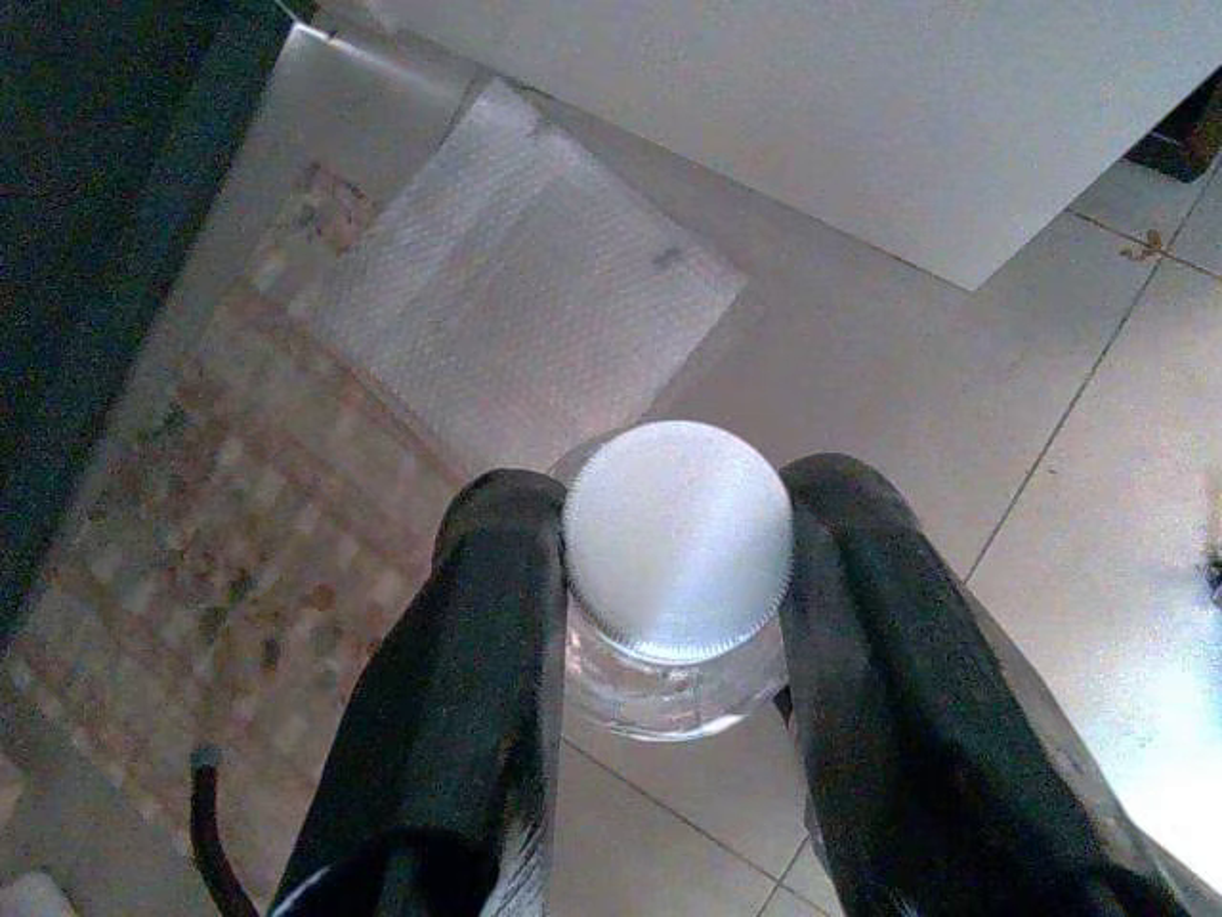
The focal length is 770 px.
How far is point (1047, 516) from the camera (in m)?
0.595
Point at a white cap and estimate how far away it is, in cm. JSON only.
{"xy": [676, 511], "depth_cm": 8.7}
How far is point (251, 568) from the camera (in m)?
0.745
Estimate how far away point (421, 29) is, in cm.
67.4
